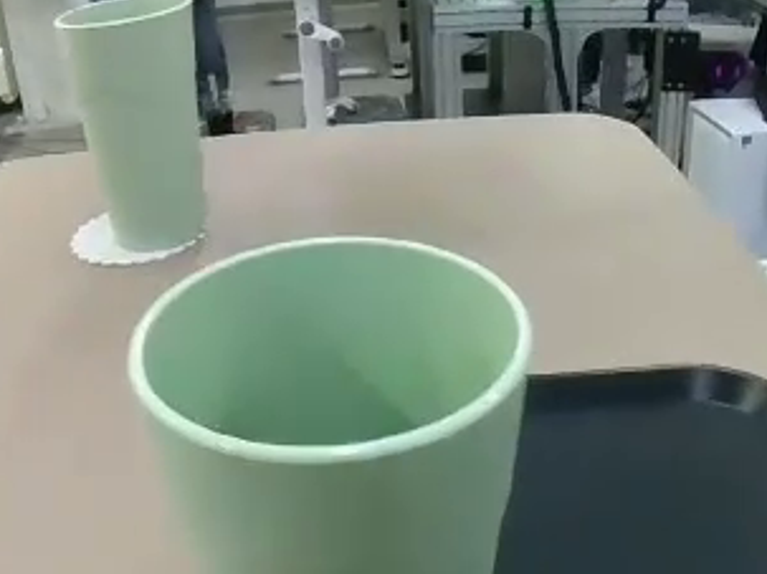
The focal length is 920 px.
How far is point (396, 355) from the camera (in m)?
0.24
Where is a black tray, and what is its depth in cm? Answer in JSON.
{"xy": [687, 512], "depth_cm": 35.7}
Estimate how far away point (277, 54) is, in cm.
440.6
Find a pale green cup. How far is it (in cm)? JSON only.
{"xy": [327, 385], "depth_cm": 24.8}
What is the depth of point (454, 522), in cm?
18.4
